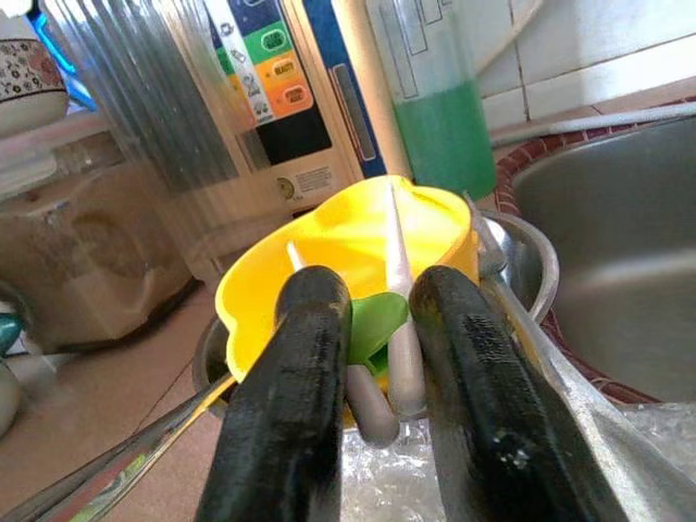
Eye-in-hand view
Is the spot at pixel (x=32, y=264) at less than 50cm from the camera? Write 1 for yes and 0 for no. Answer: 1
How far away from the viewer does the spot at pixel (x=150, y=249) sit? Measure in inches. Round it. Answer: Roughly 12in from the viewpoint.
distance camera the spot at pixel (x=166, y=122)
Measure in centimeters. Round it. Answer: Roughly 30cm from the viewpoint.
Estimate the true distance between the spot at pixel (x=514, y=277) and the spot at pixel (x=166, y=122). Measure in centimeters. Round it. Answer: roughly 25cm
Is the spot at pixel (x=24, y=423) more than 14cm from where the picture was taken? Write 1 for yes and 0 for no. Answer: 1
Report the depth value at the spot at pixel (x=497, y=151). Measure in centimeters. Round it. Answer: Maybe 40cm.
